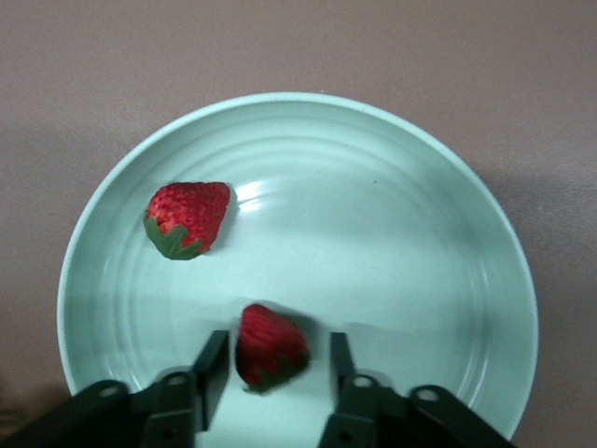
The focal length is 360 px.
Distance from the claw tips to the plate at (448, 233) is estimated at 9.4 centimeters.
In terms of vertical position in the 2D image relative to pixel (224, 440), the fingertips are further up.
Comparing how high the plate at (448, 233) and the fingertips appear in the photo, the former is higher.
